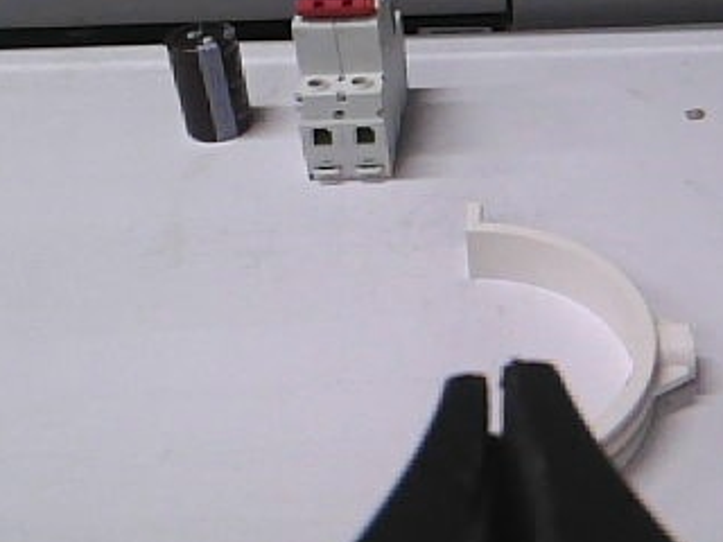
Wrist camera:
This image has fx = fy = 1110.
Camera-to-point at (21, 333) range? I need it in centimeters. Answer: 41.1cm
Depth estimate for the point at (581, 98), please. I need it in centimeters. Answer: 49.6cm
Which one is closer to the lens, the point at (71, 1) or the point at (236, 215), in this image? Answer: the point at (236, 215)
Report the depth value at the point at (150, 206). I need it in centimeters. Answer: 46.7cm
